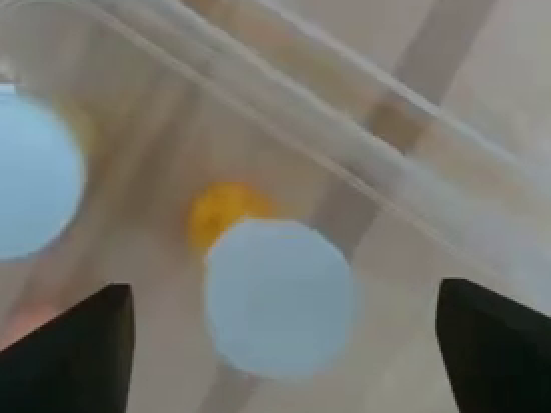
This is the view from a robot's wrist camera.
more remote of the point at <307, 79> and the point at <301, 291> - The point at <307, 79>.
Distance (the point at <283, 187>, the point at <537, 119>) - 74 mm.
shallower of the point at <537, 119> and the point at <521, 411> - The point at <521, 411>.
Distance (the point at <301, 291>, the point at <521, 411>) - 41 mm.
